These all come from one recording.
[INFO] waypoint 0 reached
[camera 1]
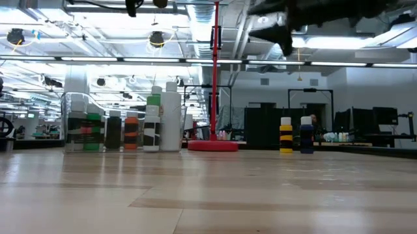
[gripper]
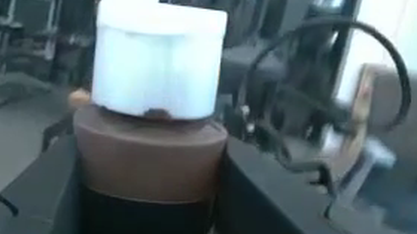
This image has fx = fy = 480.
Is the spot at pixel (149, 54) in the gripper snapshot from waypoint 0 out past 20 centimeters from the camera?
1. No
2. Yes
1
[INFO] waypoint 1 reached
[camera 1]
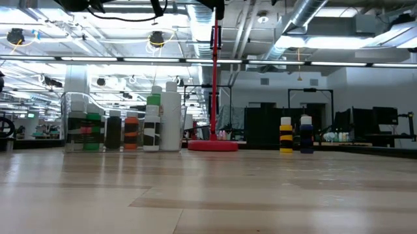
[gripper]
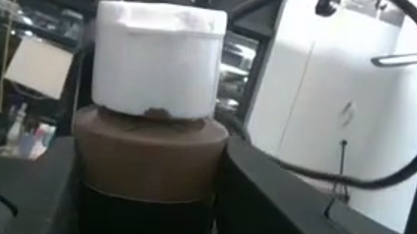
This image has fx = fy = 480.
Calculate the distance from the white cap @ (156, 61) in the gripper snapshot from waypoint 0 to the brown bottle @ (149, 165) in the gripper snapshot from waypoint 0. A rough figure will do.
2 centimeters
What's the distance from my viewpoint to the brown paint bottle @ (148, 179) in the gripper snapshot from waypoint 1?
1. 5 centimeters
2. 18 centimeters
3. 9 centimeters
3
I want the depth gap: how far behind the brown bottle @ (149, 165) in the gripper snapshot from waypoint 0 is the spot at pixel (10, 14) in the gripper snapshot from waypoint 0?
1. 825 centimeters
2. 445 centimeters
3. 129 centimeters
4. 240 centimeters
2
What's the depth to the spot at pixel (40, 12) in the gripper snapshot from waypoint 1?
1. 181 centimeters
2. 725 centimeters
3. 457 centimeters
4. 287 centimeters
3
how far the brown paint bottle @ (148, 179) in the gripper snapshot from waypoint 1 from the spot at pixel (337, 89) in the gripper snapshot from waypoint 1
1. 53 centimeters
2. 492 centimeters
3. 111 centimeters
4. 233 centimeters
2
